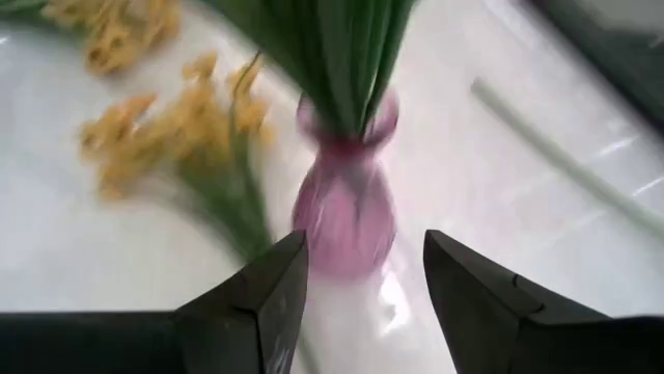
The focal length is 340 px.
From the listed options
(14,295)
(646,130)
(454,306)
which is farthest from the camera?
(646,130)

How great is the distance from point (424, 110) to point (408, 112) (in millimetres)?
15

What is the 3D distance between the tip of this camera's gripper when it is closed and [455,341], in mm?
38

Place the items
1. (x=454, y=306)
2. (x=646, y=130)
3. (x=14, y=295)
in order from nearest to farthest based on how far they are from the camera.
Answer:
(x=454, y=306) < (x=14, y=295) < (x=646, y=130)

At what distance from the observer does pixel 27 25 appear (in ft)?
1.091

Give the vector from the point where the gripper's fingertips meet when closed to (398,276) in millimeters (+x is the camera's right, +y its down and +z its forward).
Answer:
(32, 41, 119)

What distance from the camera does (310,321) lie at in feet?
0.707

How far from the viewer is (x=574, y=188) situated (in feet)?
0.844

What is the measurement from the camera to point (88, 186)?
0.258 m

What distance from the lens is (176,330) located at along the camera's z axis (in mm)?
34

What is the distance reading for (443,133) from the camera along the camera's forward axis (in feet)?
0.921

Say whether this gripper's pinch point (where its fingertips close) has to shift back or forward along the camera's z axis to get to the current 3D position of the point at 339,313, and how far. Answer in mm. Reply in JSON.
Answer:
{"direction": "forward", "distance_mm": 109}

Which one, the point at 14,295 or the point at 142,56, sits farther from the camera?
the point at 142,56

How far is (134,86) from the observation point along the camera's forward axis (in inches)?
11.90

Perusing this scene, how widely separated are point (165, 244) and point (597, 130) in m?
0.357

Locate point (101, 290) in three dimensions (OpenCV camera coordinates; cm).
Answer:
(-15.9, 6.9, 22.5)

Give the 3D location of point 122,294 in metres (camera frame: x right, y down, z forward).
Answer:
(-0.144, 0.071, 0.223)

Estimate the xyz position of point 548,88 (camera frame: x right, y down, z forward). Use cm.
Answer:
(19.2, -9.1, 30.2)

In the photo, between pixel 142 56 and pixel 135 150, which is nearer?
pixel 135 150

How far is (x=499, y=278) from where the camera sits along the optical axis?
0.072 m

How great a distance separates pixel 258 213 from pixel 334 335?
0.323ft

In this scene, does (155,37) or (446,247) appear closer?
(446,247)

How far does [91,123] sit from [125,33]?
0.081 meters

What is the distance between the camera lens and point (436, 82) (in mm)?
305

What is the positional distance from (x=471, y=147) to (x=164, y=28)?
0.303m

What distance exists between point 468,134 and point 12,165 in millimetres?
372

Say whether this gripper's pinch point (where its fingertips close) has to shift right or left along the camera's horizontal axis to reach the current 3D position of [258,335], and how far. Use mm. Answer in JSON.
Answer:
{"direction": "left", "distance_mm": 24}
